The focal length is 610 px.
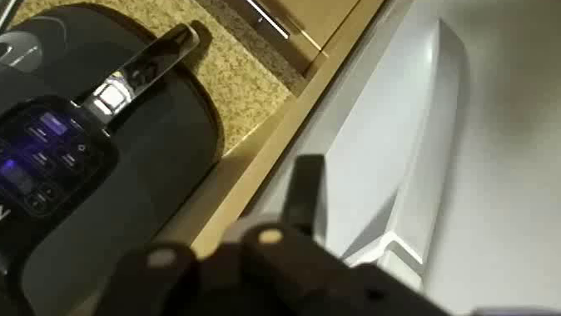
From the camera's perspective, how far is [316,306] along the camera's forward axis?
0.307 ft

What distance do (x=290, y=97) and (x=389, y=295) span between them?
0.64 m

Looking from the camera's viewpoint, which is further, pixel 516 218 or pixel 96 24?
pixel 96 24

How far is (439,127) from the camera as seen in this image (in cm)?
46.9

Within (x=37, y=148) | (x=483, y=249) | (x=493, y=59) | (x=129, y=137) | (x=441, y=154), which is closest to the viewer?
(x=441, y=154)

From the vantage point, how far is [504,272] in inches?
20.16

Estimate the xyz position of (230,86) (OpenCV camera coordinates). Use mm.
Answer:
(-59, -87, 751)

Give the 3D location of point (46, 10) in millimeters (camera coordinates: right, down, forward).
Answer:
(-261, -169, 735)

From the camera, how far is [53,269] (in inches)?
22.48

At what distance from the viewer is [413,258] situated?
35.5 centimetres

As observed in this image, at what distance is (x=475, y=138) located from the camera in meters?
0.61

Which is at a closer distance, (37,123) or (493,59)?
(37,123)

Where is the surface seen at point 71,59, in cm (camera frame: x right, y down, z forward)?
(-20.7, -10.0, 65.3)

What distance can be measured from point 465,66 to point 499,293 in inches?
12.12

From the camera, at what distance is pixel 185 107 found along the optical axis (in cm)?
71.6

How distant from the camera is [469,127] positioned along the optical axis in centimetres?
62.0

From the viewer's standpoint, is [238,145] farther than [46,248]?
Yes

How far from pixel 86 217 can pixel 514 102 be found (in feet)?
1.66

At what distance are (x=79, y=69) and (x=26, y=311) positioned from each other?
0.23 m

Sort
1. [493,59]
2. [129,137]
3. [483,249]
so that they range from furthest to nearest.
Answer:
[493,59]
[129,137]
[483,249]

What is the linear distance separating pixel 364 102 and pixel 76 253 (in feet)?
0.95

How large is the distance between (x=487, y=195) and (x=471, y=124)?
94 millimetres

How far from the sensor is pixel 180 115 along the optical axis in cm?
70.8
